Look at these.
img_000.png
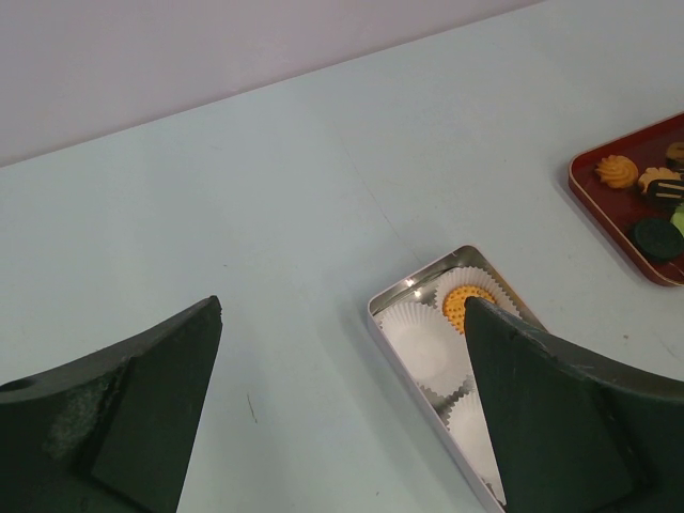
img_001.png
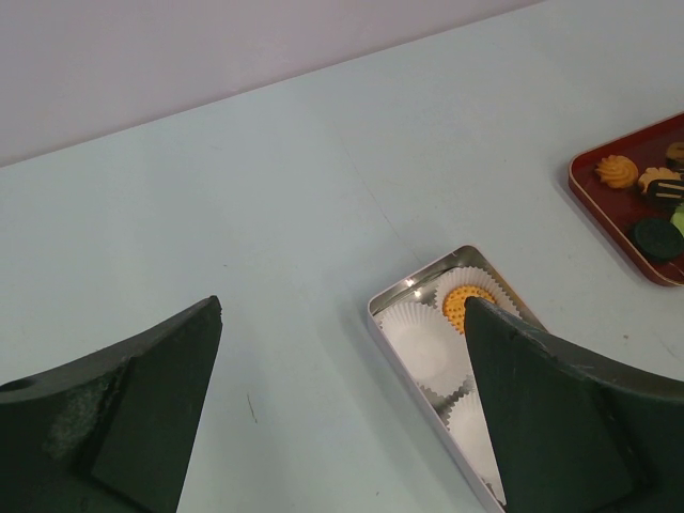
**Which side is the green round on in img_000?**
right

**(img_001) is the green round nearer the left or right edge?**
right

